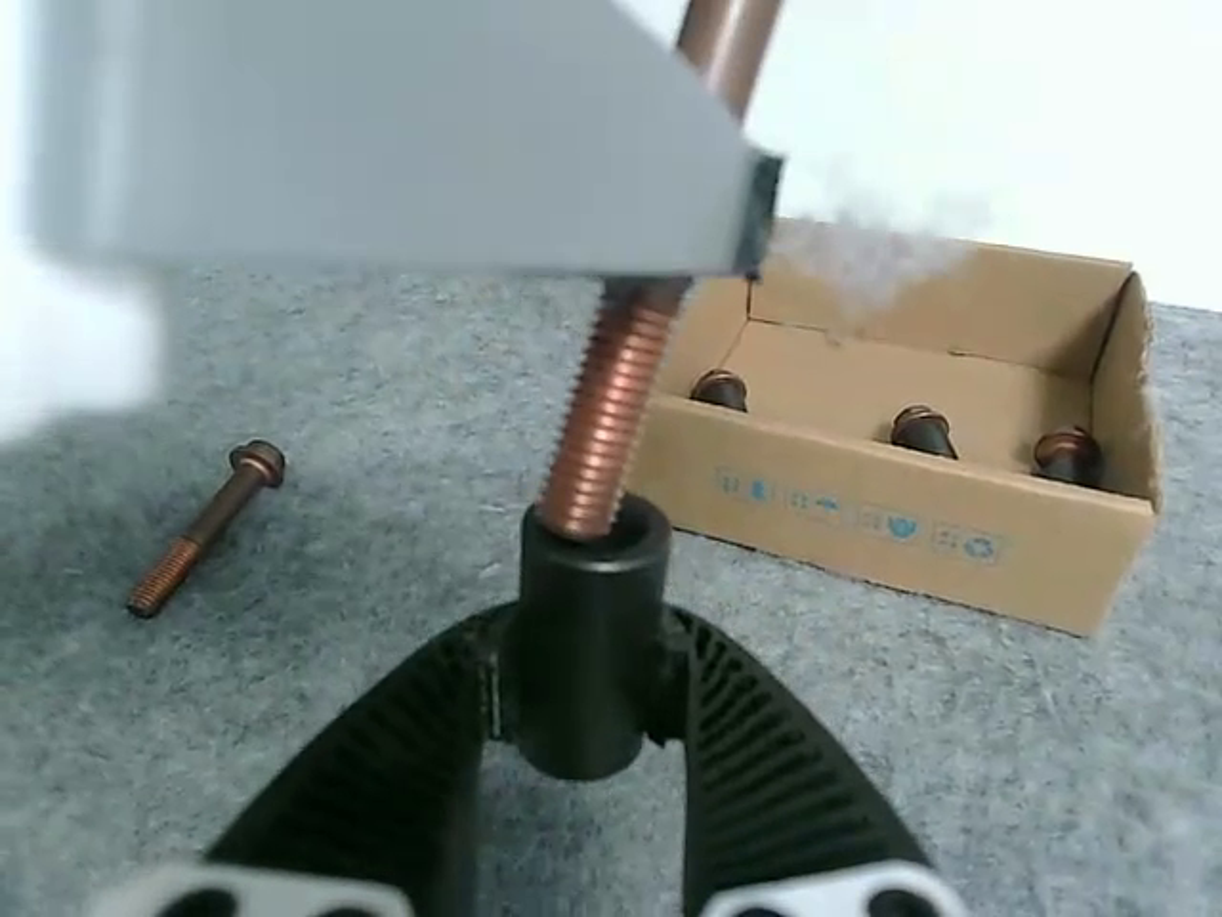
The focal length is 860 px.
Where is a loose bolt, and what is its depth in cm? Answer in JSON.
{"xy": [203, 528], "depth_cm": 29.2}
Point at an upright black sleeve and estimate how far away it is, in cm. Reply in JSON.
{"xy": [594, 614], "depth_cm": 10.5}
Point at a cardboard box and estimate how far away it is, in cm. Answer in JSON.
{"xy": [900, 528], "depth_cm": 25.6}
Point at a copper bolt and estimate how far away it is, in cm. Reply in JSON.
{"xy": [611, 400], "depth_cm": 10.2}
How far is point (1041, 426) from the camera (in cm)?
33.6
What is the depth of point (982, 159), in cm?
41.2
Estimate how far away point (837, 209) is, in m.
0.454
